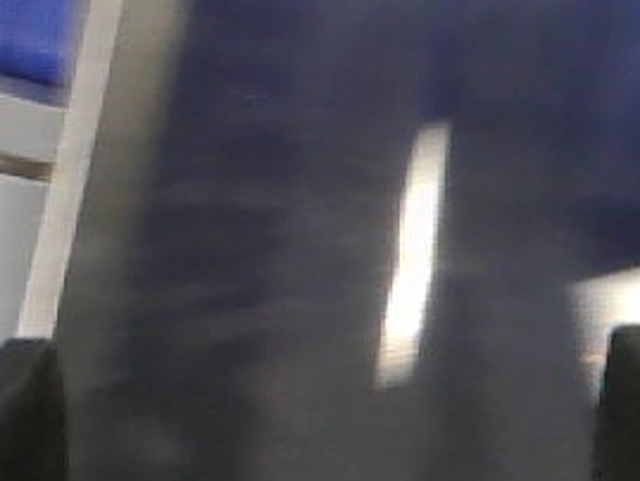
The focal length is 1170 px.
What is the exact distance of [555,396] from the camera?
0.344m

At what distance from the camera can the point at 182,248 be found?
13.23 inches

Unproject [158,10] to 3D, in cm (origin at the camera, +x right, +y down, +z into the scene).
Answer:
(-5.4, -7.6, 38.6)

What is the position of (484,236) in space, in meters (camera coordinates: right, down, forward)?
(0.052, -0.001, 0.369)

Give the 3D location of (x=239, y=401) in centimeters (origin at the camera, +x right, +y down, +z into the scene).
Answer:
(-2.1, 4.2, 31.4)

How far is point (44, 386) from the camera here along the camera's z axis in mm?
109

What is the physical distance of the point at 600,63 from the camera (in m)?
0.426

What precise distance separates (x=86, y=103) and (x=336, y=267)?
0.305 feet

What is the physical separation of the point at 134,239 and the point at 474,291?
0.337ft

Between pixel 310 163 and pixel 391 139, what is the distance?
3.1cm

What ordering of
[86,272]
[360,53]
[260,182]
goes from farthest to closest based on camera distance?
[360,53], [260,182], [86,272]

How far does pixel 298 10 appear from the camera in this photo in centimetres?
40.3

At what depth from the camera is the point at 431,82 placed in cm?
40.0

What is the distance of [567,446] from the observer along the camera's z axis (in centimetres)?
33.5

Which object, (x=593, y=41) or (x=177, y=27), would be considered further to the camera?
(x=593, y=41)

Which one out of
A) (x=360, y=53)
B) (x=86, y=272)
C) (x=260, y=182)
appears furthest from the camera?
(x=360, y=53)

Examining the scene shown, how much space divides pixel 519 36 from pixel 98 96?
0.515ft

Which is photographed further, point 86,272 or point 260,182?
point 260,182

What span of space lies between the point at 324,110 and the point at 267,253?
0.200 ft

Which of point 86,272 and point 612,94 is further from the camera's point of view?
point 612,94

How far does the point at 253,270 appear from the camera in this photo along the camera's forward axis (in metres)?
0.339

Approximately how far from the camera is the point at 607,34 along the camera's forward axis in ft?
1.427

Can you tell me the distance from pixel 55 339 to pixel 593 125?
0.201 meters
